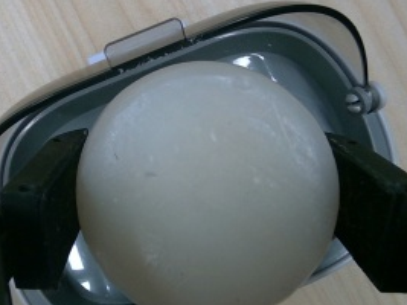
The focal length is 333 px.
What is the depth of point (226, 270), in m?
0.074
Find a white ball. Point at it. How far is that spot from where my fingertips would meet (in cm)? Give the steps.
Where the fingertips would meet: at (196, 150), depth ~ 11.2 cm
White ball: at (206, 192), depth ~ 7.4 cm
Forward = object depth - fingertip depth = 7.4 - 11.2 = -3.8 cm
Right of the fingertips ~ -0.1 cm
Down from the fingertips ~ 0.7 cm
Total distance = sqrt(forward**2 + right**2 + down**2) = sqrt((-3.8)**2 + (-0.1)**2 + 0.7**2) = 3.9 cm
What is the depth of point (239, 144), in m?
0.074
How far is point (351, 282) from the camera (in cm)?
15.8
